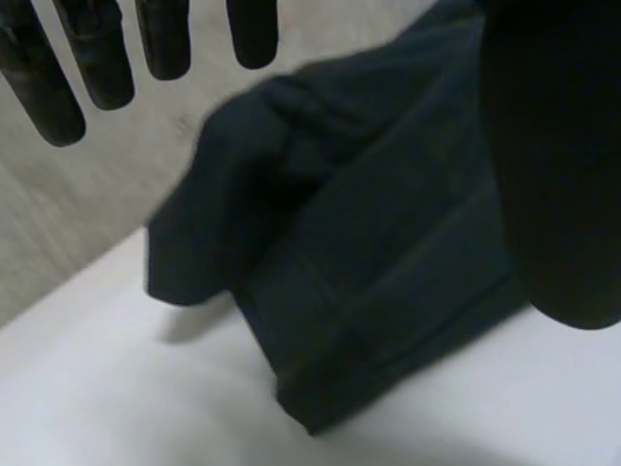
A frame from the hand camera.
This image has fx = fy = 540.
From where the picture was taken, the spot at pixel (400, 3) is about 0.923m away.
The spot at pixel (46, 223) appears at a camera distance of 0.551m.
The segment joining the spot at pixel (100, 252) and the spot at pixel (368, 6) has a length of 0.574m.
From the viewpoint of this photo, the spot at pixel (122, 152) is 0.607m away.
